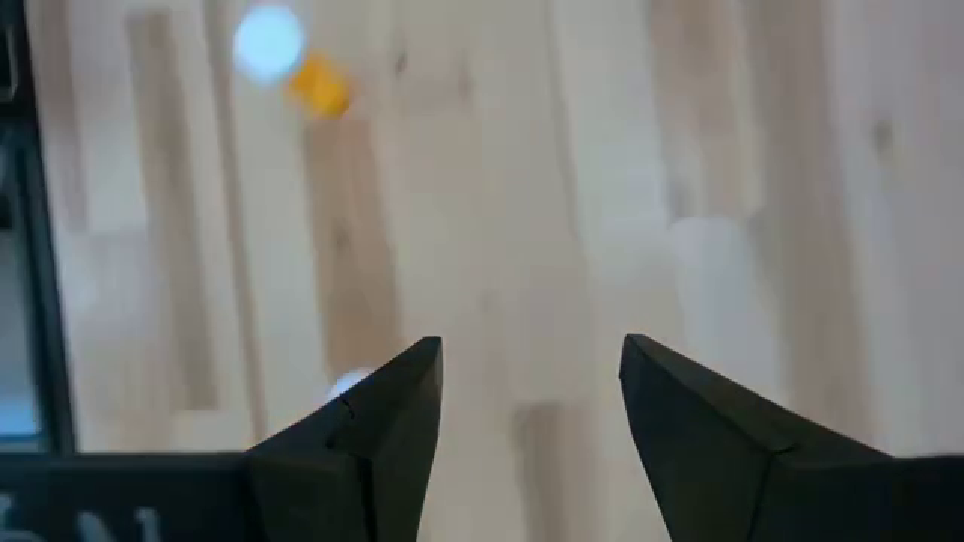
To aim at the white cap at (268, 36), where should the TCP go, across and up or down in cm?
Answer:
left by 9.3, up by 7.6
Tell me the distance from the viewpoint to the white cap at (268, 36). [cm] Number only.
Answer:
18.2
